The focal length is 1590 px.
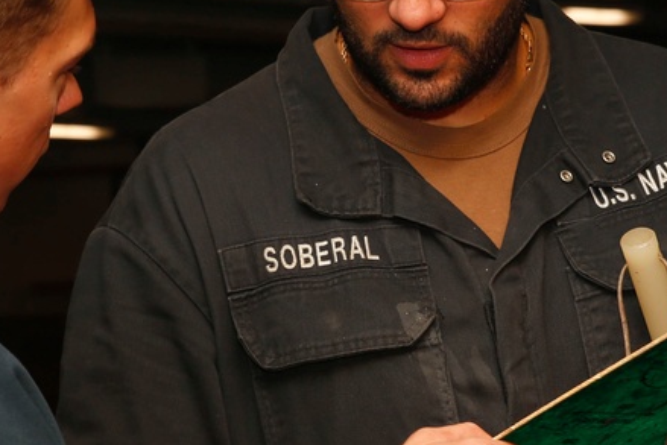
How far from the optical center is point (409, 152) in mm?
1886

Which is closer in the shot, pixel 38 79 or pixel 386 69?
pixel 38 79

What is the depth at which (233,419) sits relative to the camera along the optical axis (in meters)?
1.79

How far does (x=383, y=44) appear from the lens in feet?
5.83

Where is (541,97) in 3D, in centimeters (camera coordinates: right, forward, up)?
(26, 196, 15)

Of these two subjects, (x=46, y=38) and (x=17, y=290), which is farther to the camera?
(x=17, y=290)

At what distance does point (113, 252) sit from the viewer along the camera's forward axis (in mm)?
1772

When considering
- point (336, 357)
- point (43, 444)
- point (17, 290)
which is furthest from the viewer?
point (17, 290)

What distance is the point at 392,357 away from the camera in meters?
1.77

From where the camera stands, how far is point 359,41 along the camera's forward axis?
179 cm

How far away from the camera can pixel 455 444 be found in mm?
1378

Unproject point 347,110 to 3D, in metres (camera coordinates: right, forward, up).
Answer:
(0.02, 1.90, 0.13)

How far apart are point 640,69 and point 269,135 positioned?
49 cm

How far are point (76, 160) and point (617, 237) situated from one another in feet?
8.59

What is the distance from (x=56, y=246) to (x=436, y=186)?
8.55 ft

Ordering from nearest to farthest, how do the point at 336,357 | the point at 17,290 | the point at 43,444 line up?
the point at 43,444
the point at 336,357
the point at 17,290

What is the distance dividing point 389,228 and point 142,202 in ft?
0.93

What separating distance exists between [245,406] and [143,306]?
160 millimetres

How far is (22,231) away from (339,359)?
2657mm

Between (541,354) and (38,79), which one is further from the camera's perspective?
(541,354)

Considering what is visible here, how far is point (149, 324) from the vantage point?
1747 mm

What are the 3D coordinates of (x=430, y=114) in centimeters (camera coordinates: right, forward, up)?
(11, 183, 12)

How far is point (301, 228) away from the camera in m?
1.82
